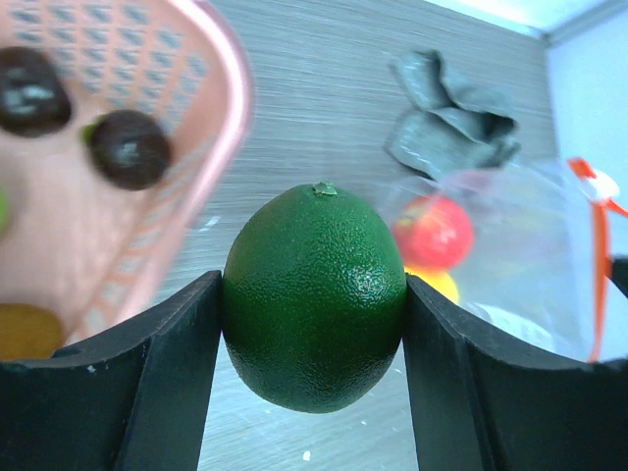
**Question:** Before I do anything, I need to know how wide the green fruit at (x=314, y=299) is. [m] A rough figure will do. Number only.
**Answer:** 0.06

